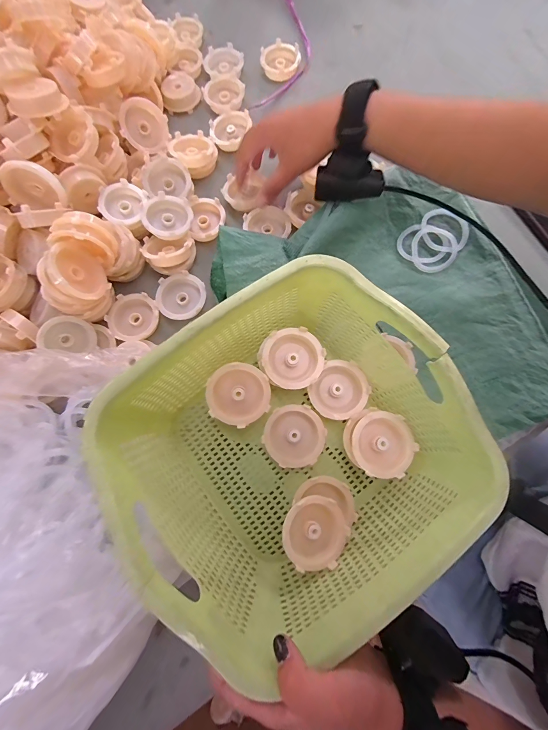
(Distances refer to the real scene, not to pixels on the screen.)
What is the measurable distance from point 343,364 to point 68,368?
278mm

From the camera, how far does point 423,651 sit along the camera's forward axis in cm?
22.2

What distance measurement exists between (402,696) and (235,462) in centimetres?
20.6

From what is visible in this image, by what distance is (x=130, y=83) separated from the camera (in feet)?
1.249

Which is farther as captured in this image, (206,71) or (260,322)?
(206,71)

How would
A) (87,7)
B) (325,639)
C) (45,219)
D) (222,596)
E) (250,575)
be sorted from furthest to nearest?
(87,7) > (45,219) > (250,575) > (222,596) > (325,639)

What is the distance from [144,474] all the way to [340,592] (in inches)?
7.11

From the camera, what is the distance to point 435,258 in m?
0.363

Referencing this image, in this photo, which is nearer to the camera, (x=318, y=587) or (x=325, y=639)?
(x=325, y=639)

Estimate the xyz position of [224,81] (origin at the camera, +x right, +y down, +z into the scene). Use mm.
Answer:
(-71, -411, 429)

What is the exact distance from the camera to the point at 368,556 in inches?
9.65

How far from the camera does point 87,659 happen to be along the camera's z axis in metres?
0.182

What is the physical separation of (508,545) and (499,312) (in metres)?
0.267

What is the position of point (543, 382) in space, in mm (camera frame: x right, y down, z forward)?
(288, 19, 317)

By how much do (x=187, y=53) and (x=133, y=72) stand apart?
0.138m

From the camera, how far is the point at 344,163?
0.305 m

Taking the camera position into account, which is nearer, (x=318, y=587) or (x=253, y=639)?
(x=253, y=639)

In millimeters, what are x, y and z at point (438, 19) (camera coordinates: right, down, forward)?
(243, -510, 438)

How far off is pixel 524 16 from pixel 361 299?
595 millimetres

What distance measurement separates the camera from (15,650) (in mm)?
169

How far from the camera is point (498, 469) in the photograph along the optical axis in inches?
8.14

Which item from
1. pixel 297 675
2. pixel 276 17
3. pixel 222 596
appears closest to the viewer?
pixel 297 675

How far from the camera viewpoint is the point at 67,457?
0.862 ft
